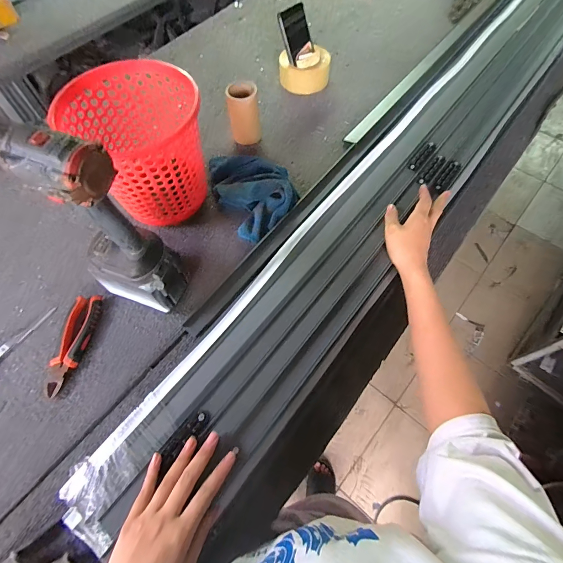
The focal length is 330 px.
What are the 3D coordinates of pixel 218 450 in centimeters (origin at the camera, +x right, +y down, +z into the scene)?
(-7.0, 18.8, 36.9)

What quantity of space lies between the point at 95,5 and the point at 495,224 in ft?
6.576

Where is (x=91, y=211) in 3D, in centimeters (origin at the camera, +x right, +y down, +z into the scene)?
(-19.4, -7.1, 33.8)

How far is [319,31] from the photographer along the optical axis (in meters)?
0.863

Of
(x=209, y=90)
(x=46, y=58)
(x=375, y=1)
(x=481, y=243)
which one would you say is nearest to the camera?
(x=209, y=90)

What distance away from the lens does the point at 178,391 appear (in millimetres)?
418

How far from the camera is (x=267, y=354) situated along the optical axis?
429mm

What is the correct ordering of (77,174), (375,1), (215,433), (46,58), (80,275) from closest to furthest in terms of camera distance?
(77,174), (215,433), (80,275), (375,1), (46,58)

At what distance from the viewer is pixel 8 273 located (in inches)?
22.21

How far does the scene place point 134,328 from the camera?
506 mm

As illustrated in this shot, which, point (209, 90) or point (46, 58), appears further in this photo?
point (46, 58)

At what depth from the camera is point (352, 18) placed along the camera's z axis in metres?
0.895

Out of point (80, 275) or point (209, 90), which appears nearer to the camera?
point (80, 275)

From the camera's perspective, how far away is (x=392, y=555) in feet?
0.828

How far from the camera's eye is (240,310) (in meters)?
0.469

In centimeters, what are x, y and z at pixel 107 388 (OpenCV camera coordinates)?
(-24.6, 15.2, 46.9)

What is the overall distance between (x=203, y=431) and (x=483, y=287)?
1627 millimetres

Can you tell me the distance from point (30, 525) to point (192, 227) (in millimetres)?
461

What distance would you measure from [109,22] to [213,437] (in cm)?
156.5

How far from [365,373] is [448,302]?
127.3 cm

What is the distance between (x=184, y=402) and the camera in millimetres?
408

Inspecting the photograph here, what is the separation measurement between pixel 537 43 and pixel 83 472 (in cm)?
115.5
